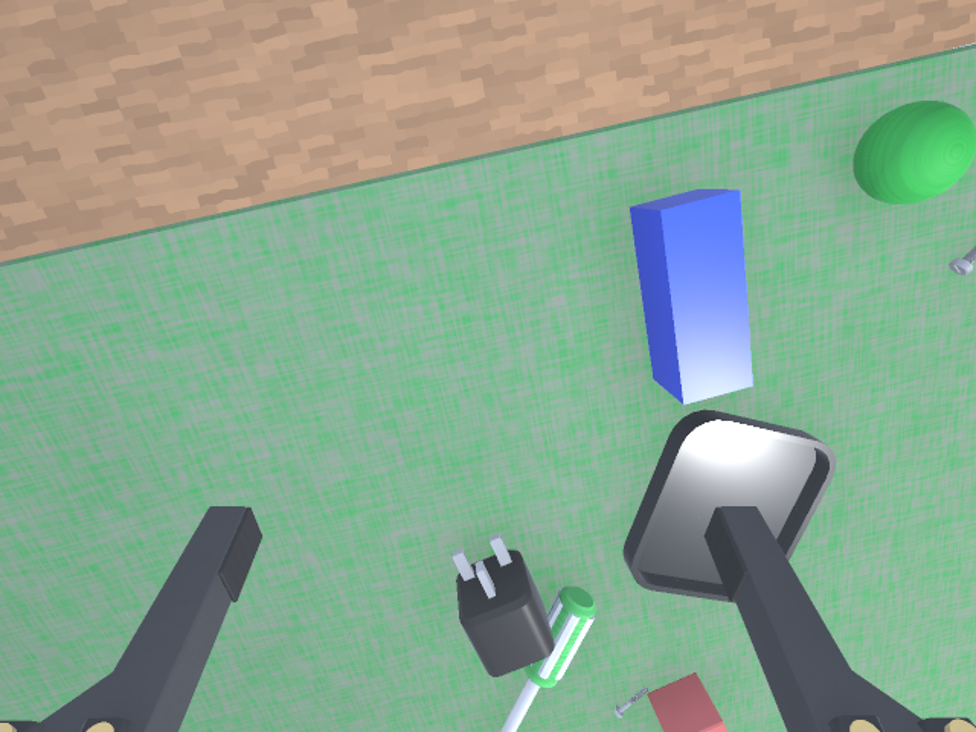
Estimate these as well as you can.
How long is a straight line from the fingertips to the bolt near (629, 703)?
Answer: About 31.4 cm from the bolt near (629, 703).
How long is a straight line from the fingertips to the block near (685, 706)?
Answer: About 31.3 cm from the block near (685, 706).
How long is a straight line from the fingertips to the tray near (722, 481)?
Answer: About 23.0 cm from the tray.
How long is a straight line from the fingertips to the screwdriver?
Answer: About 22.0 cm from the screwdriver.
